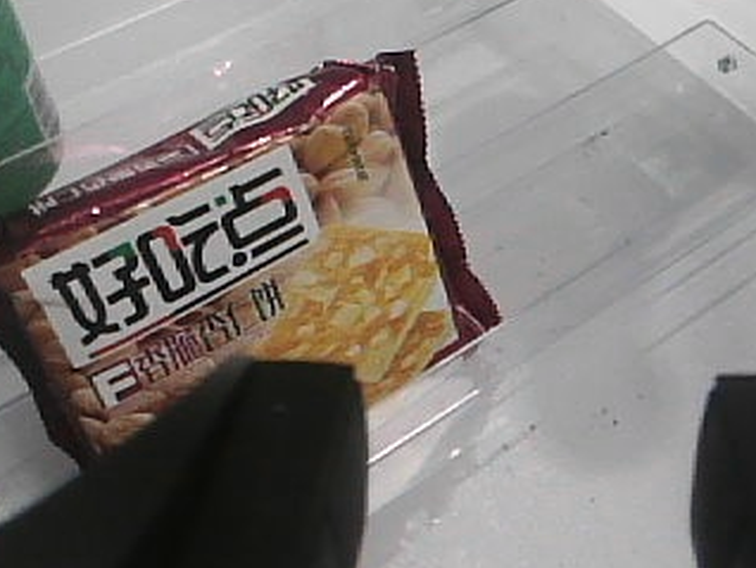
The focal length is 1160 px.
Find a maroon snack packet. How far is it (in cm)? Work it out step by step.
Pixel: (286, 229)
Edges: (30, 386), (436, 188)
Size in the image = sqrt((436 - 30)^2 + (386 - 188)^2) = 452 px
Actual size: about 13.5 cm
Distance = focal length * actual size / size in the image = 1160 * 13.5 / 452 = 34.6 cm
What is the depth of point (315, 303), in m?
0.372
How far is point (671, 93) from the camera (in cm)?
53.8
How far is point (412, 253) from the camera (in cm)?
38.8
